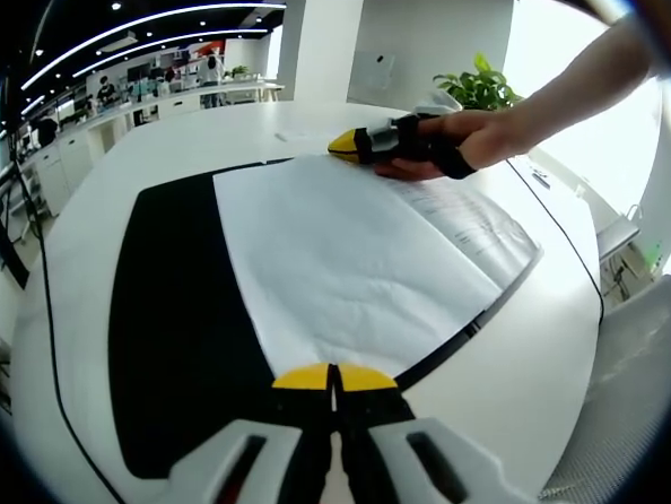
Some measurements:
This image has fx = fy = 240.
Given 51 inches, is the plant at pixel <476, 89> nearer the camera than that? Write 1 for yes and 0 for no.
1
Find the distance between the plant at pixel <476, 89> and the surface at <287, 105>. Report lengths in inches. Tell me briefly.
Straight line: 27.4 inches.
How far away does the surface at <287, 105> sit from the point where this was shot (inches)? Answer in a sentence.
The camera is 29.6 inches from the surface at <287, 105>.
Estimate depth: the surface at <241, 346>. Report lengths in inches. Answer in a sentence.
I'd estimate 4.9 inches.
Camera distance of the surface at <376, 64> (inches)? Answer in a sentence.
I'd estimate 99.0 inches.
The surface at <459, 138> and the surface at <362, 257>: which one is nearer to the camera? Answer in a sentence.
Pretty sure it's the surface at <362, 257>.
